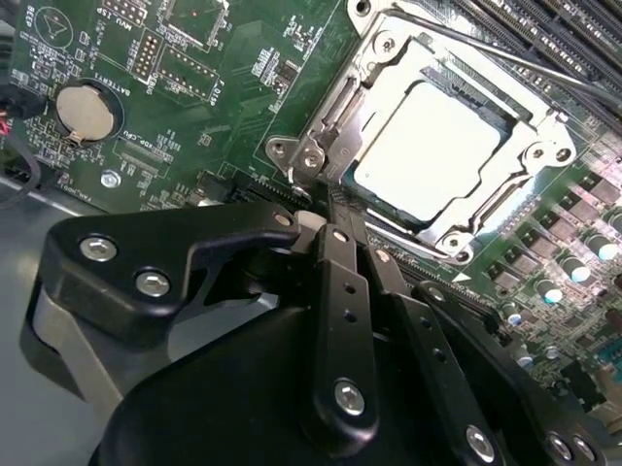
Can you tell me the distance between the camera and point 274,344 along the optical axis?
0.247 ft

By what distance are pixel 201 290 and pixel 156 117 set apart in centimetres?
8.1

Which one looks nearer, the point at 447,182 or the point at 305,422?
the point at 305,422

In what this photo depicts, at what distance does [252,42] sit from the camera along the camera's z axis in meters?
0.13

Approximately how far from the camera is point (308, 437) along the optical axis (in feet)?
0.20

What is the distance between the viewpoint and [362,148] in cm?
14.0

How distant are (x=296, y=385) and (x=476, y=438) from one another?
1.26 inches

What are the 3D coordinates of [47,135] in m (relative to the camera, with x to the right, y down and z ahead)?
(-0.101, -0.037, 0.147)

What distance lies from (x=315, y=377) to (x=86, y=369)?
0.04 metres

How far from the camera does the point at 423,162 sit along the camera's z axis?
0.14 m

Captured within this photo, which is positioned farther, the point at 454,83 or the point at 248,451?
the point at 454,83

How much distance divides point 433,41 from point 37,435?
0.22m

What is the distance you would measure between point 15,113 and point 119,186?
1.65 inches

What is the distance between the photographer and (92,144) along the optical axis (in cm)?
14.4

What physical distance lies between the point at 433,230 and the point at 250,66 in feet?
0.31

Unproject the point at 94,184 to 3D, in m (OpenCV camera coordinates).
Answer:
(-0.088, -0.019, 0.157)

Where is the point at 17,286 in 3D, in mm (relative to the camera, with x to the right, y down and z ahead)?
(-96, 18, 125)

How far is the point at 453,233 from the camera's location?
15.9 centimetres

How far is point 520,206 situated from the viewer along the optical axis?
15.8cm

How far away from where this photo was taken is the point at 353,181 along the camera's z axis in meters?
0.15

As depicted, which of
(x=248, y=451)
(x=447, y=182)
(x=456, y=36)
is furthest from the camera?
(x=447, y=182)

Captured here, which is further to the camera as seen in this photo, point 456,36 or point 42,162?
point 42,162

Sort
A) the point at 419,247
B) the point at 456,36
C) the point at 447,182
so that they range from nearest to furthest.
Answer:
the point at 456,36, the point at 447,182, the point at 419,247
